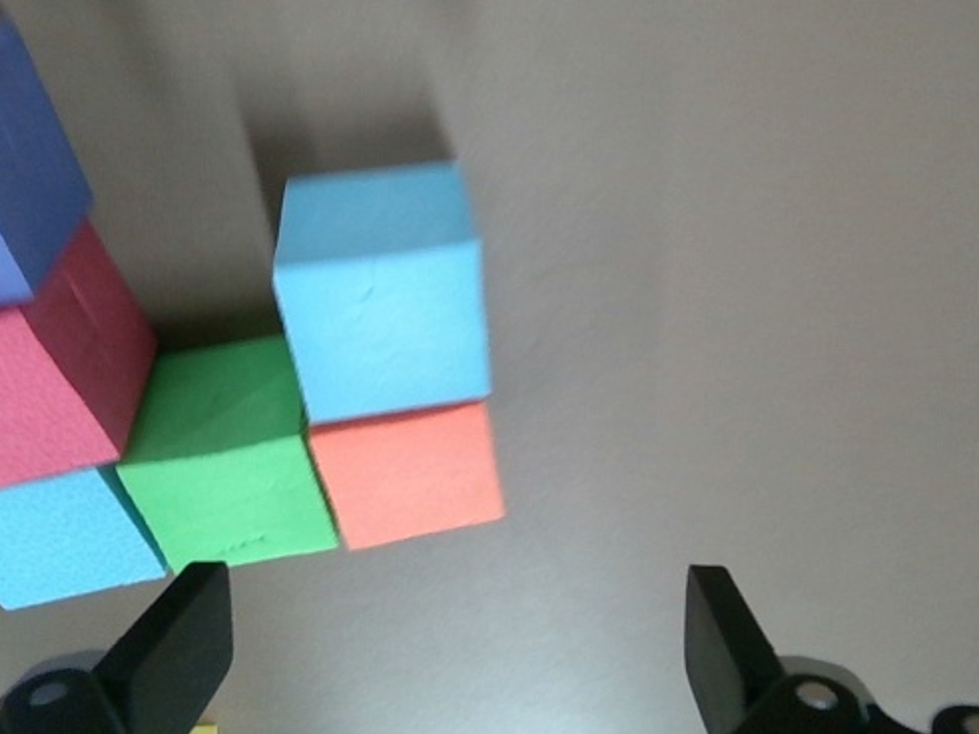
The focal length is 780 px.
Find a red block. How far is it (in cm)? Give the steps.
Position in the image: (413, 473)
Opposite edges: (327, 489), (492, 461)
Span in pixels = sqrt((492 - 327)^2 + (489 - 461)^2) = 167 px
Real span ≈ 5.9 cm
Depth = focal length * real span / span in pixels = 780 * 5.9 / 167 = 27.6 cm
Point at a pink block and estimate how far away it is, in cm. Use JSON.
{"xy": [18, 393], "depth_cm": 22.6}
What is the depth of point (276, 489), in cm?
27.1
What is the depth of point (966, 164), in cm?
30.6
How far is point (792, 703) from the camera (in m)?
0.104
